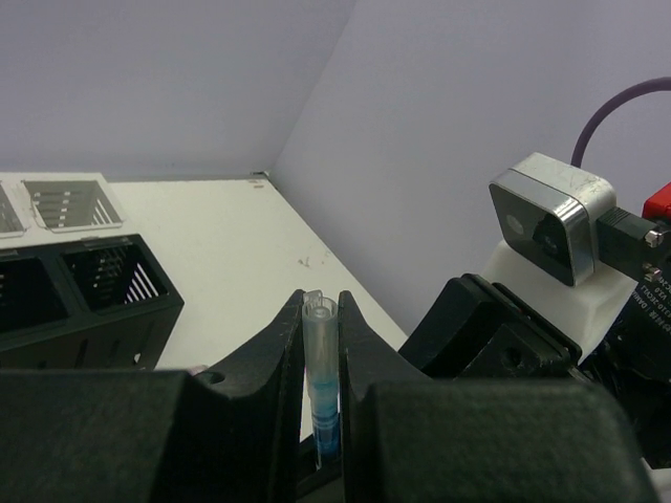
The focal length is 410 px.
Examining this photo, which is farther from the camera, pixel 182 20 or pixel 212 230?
pixel 212 230

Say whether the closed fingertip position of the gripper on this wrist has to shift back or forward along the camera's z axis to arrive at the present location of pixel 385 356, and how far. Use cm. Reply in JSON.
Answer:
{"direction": "back", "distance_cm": 5.4}

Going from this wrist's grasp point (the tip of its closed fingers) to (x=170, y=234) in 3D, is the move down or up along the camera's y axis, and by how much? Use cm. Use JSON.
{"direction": "up", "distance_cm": 5.8}

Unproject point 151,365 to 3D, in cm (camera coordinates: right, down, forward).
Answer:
(-22.1, 12.9, 47.1)

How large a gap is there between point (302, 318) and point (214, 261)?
0.590 metres

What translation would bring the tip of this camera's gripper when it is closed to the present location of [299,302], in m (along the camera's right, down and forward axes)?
(-0.007, -0.008, -0.006)

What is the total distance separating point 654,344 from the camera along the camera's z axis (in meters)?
0.184

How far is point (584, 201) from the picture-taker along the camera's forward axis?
138mm

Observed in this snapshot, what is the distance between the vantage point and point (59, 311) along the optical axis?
0.360 meters

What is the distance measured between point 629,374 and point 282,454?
195 mm

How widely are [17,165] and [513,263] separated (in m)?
0.721

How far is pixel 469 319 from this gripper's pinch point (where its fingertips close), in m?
0.064

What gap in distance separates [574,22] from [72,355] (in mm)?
781

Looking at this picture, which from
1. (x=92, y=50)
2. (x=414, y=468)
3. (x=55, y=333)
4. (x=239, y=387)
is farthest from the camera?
(x=92, y=50)

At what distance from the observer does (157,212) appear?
69.5 centimetres

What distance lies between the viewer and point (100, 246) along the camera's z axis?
1.373 feet

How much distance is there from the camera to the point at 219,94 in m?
0.758

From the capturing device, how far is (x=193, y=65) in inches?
26.69

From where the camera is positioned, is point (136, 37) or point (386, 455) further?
point (136, 37)

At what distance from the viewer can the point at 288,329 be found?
4.44 inches

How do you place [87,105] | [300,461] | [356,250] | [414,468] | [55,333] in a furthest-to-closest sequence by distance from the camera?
1. [356,250]
2. [87,105]
3. [55,333]
4. [300,461]
5. [414,468]

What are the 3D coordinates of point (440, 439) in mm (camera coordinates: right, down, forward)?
(8, 14, 32)

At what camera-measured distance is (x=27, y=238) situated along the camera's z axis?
0.382 m

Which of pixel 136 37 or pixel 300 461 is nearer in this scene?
pixel 300 461

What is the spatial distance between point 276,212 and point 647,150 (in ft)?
2.165

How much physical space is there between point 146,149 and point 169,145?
0.141 feet

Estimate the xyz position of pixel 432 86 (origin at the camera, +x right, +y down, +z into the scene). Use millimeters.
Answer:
(168, -312, 756)
